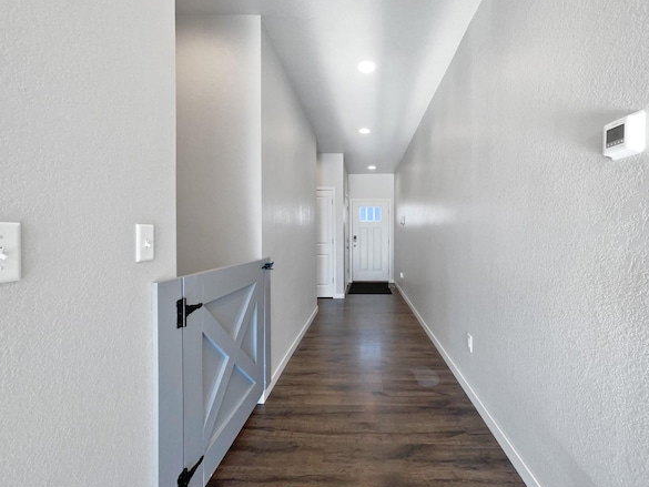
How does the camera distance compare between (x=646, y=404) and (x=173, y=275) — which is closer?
(x=646, y=404)

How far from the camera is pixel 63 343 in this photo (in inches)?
30.9

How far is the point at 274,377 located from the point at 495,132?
7.07 ft

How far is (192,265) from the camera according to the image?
2.37 metres

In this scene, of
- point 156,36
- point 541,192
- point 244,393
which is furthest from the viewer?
point 244,393

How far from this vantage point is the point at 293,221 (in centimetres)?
348

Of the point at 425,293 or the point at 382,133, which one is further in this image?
the point at 382,133

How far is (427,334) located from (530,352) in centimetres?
240

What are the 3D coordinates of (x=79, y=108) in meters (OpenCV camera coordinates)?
(-0.57, -0.31, 0.83)

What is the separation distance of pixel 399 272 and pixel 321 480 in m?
5.66

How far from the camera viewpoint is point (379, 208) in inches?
324

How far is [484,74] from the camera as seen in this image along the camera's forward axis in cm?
212

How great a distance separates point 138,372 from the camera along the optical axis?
1055 mm

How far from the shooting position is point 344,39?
102 inches

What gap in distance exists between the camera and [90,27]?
2.84 feet

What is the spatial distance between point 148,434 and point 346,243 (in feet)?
21.7

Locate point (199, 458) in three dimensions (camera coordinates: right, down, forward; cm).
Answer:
(-51, 87, 142)

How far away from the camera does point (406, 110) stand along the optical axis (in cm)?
408

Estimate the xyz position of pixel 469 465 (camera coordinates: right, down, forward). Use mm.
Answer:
(697, 1065, 1699)

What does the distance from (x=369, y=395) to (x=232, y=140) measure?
197 cm

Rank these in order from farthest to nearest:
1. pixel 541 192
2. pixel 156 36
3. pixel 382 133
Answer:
pixel 382 133 > pixel 541 192 > pixel 156 36

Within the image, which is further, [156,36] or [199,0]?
[199,0]

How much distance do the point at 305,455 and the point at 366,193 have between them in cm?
693
